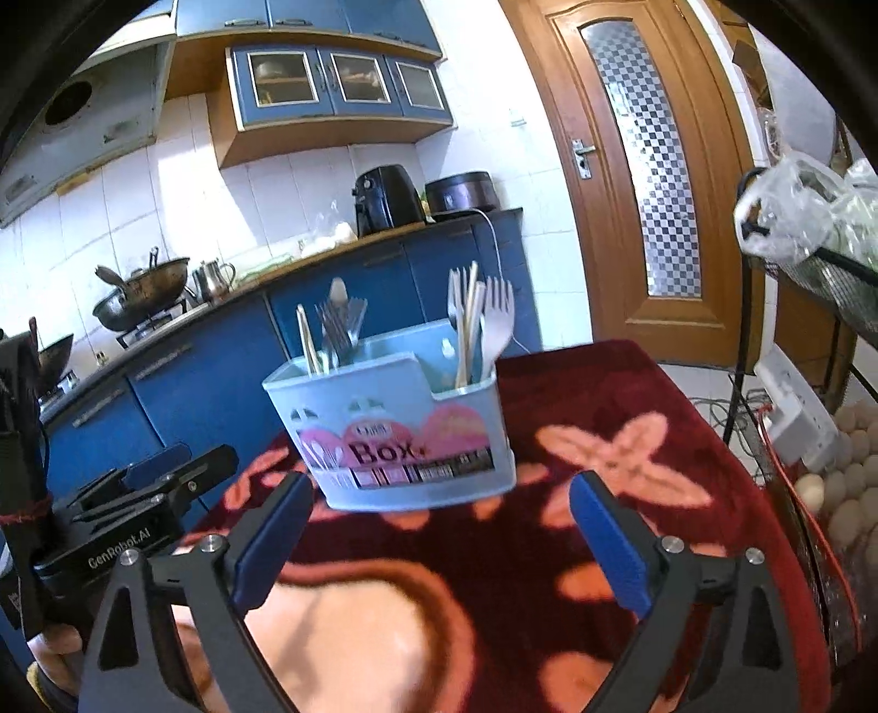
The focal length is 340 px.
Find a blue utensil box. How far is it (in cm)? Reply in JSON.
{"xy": [385, 434], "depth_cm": 25.4}
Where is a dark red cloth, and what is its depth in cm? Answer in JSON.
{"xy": [513, 565], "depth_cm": 20.0}
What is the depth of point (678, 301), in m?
1.154
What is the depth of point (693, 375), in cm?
118.1
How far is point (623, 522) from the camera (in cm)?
7.8
